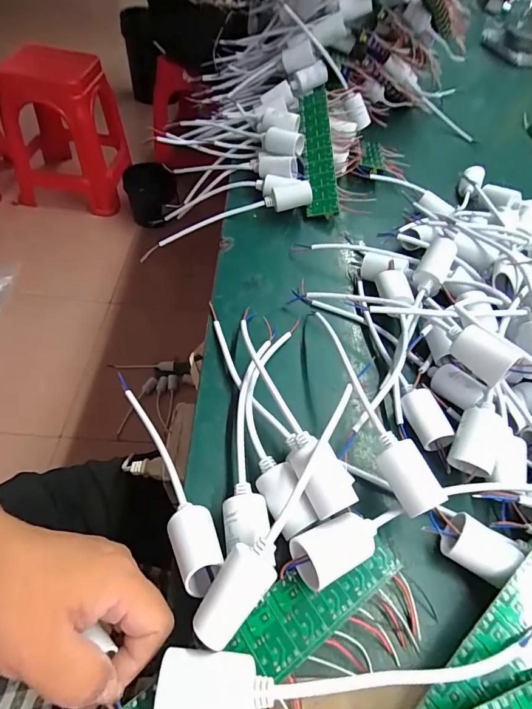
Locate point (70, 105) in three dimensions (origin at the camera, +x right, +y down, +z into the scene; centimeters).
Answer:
(-85.3, -108.2, 176.8)

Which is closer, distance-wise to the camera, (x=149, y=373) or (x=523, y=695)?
(x=523, y=695)

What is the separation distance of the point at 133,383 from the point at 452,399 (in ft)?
3.535

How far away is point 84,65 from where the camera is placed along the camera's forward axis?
1894mm

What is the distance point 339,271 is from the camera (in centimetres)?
43.6

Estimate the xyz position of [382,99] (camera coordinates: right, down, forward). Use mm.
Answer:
(188, -412, 652)

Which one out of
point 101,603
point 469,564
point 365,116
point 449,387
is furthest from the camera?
point 365,116

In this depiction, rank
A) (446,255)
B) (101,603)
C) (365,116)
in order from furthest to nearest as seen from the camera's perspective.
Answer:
(365,116)
(446,255)
(101,603)

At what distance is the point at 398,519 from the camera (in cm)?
28.4

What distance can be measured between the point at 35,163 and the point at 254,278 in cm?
189.7

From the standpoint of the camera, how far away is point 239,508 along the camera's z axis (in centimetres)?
25.1

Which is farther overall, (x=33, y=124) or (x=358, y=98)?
(x=33, y=124)

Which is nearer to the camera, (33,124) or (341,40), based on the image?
(341,40)

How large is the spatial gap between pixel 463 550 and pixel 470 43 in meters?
1.250

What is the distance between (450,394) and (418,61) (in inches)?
22.88

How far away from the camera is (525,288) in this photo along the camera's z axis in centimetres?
35.8

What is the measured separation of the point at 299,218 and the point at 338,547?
372mm

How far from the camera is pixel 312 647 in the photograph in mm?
221

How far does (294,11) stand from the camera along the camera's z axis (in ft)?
1.836

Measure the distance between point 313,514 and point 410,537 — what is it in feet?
0.262

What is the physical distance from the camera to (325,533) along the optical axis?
0.782 ft

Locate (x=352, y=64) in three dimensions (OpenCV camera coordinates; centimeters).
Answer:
(12.4, -41.5, 57.9)

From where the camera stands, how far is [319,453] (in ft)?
0.805
